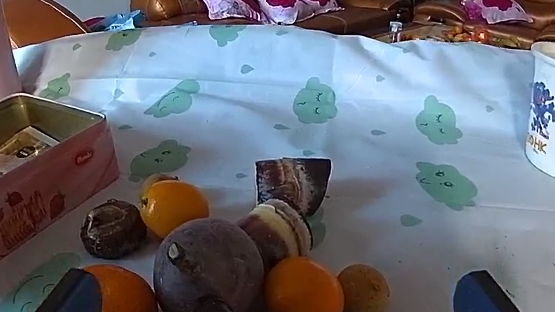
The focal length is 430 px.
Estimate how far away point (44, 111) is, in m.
0.347
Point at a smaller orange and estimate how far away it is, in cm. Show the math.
Location: (168, 203)
Edge pixels: (142, 218), (200, 190)
Size in the image = sqrt((200 - 142)**2 + (218 - 190)**2) = 64 px
Real size ~ 3.7 cm
Distance from the camera = focal length * real size / size in the image = 430 * 3.7 / 64 = 24.9 cm
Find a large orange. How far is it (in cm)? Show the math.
Location: (304, 297)
Edge pixels: (265, 299), (344, 299)
Size in the image = 344 - 265 = 79 px
Real size ~ 3.3 cm
Distance from the camera = focal length * real size / size in the image = 430 * 3.3 / 79 = 18.0 cm
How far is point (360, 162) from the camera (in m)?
0.320
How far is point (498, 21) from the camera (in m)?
2.870
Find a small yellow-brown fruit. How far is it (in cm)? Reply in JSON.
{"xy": [366, 287], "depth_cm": 18.4}
